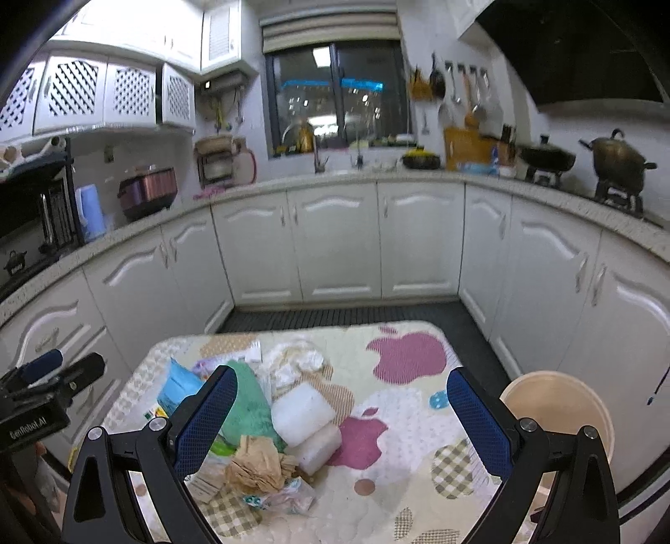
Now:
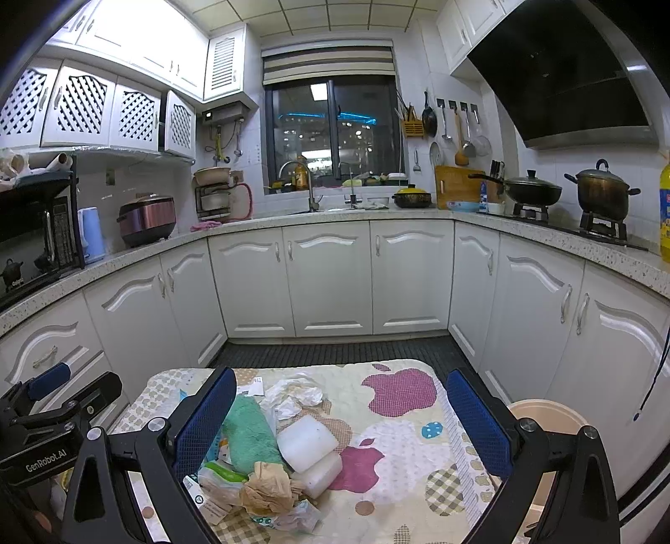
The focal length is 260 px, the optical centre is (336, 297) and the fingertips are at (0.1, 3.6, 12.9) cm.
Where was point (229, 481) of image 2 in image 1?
[218, 455]
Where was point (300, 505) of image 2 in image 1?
[292, 484]
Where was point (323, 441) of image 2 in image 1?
[319, 412]
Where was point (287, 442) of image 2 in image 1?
[281, 413]
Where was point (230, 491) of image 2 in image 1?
[217, 466]
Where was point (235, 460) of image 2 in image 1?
[225, 432]
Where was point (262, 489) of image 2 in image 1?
[248, 466]
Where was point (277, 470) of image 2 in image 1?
[265, 444]
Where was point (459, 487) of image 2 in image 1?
[468, 466]
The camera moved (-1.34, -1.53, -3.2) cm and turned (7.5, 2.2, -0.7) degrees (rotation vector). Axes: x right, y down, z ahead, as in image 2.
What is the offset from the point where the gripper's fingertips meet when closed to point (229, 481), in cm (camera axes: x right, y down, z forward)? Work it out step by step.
Same point in image 1: (218, 455)
Lens distortion: large, but it has little effect on this depth
Without the rotation = (218, 455) rotated by (-7.5, -2.2, 0.7) degrees = (191, 508)
Parallax in x = 191 - 229 = -38 px
Pixels from centre = 191 - 336 = -145 px
Depth = (focal length * move right - pixels from centre * move ahead) / parallax = (260 * (-1.34) - (-145) * (-3.2)) / (-38) = (-348.4 - 464) / (-38) = -812.4 / (-38) = 21.4 cm
Right of the camera ~ -11.8 cm
Down from the camera ~ 20.3 cm
Offset = (right, down, depth) - fingertips = (-11.8, 20.3, 21.4) - (0.1, 3.6, 12.9) = (-11.9, 16.7, 8.5) cm
Between the fingers? no
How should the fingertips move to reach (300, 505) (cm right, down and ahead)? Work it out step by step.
Same point in image 1: (292, 484)
Lens distortion: too large to triangulate
Depth by eye ~ 19.6 cm
Right of the camera ~ -3.6 cm
Down from the camera ~ 21.0 cm
Offset = (right, down, depth) - fingertips = (-3.6, 21.0, 19.6) - (0.1, 3.6, 12.9) = (-3.7, 17.4, 6.7) cm
Between the fingers? no
